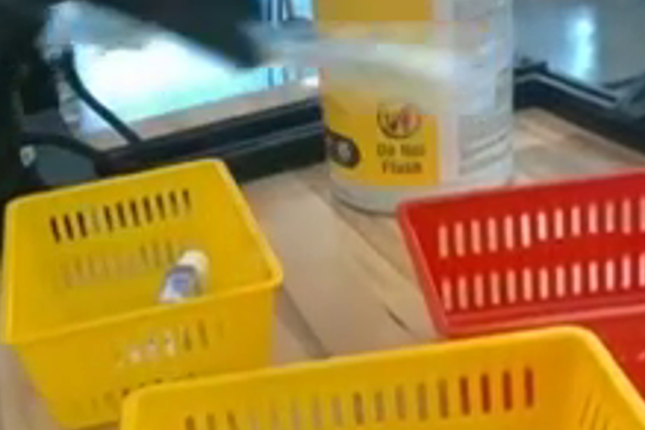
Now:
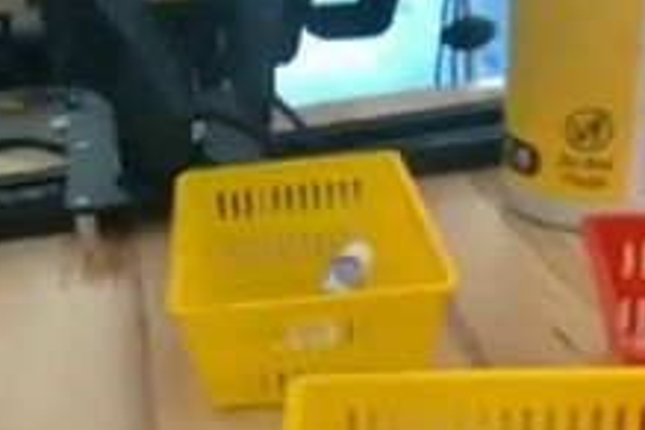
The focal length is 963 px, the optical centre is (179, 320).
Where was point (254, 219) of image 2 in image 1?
[89, 238]
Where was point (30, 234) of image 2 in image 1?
out of view
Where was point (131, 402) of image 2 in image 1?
out of view
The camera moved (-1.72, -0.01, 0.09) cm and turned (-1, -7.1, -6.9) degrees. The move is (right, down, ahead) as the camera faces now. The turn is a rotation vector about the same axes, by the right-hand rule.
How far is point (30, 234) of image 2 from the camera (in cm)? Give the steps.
In image 1: out of view, so can't triangulate
Depth ≈ 60.0 cm
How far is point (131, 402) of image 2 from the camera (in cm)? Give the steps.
In image 1: out of view, so can't triangulate
Depth ≈ 42.4 cm
